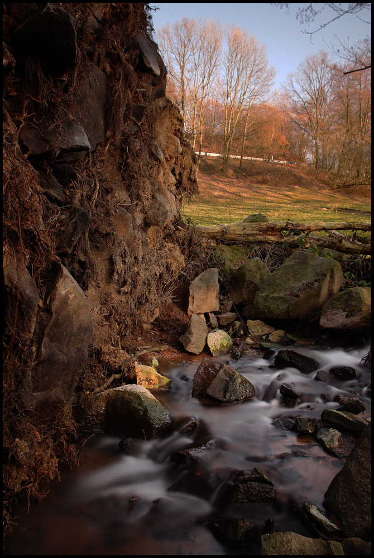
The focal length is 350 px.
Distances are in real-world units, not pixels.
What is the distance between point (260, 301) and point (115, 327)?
9.25ft

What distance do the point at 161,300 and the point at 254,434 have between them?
8.58ft

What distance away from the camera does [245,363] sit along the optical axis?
4.97m

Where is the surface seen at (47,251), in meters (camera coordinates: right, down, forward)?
(-1.13, -0.22, 2.80)

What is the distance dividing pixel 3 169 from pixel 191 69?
26.5m

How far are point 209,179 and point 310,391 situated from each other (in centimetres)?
2269

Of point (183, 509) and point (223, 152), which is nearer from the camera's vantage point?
point (183, 509)

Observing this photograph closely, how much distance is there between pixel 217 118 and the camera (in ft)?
98.4

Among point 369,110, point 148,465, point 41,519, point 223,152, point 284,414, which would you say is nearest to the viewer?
point 41,519

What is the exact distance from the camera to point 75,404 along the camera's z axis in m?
3.41

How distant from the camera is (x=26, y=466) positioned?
2.57 metres

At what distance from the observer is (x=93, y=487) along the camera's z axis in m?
2.74

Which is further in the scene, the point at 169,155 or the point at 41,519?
the point at 169,155

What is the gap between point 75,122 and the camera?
3145 mm

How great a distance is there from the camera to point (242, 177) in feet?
88.5

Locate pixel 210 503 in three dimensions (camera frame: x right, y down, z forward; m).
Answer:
(0.18, 1.71, 2.65)

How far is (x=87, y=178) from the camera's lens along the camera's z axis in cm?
358

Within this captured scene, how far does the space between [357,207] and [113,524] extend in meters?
21.9

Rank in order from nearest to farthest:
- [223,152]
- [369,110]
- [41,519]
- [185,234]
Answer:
[41,519] → [185,234] → [369,110] → [223,152]

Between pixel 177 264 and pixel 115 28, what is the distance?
333cm

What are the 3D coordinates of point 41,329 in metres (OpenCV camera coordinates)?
(-1.13, 0.39, 2.69)

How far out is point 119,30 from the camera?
3873 millimetres
